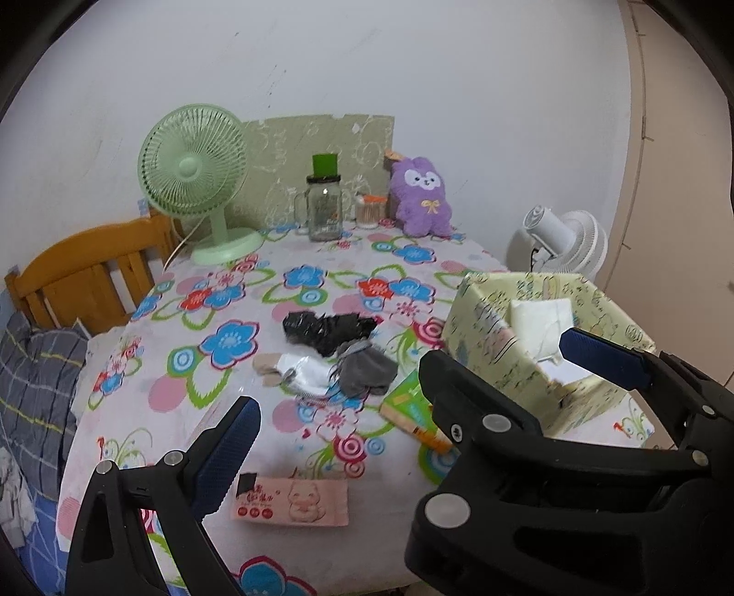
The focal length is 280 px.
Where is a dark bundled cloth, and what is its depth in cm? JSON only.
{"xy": [325, 333], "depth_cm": 30.8}
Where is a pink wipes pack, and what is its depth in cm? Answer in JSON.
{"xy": [284, 501], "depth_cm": 17.3}
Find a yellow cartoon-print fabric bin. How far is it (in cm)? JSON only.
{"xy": [477, 333], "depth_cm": 23.8}
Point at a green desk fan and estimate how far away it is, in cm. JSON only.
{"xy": [192, 154], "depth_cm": 33.0}
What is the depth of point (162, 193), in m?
0.357
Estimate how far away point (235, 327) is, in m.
0.348
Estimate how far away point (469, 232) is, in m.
0.809
